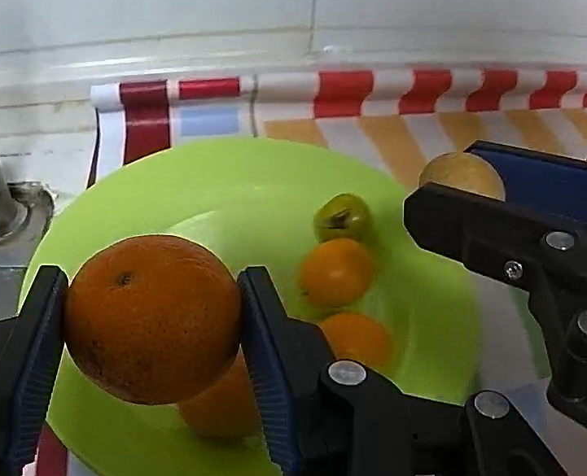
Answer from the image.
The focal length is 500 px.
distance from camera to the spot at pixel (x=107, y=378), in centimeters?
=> Estimated at 9.7 centimeters.
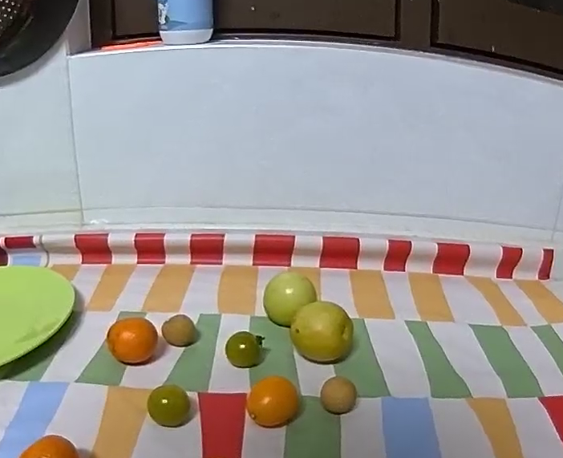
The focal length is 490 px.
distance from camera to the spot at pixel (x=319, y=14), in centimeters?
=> Estimated at 55.4 centimeters.
